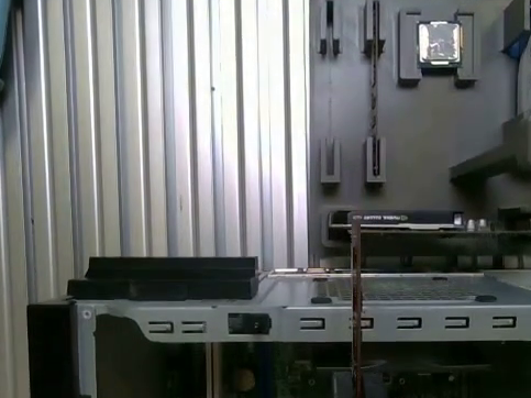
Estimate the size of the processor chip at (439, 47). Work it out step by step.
True span ≈ 3.6 cm
Endpoints: (439, 21), (439, 67)
Apparent span = 67 - 21 = 46 px
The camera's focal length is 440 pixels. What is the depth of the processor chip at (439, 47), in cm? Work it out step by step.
Depth = focal length * true span / apparent span = 440 * 3.6 / 46 = 34.4 cm
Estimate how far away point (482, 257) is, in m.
0.370
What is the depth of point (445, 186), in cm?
35.9
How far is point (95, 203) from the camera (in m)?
0.360
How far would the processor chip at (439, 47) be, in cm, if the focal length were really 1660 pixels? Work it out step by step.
Depth = focal length * true span / apparent span = 1660 * 3.6 / 46 = 129.9 cm
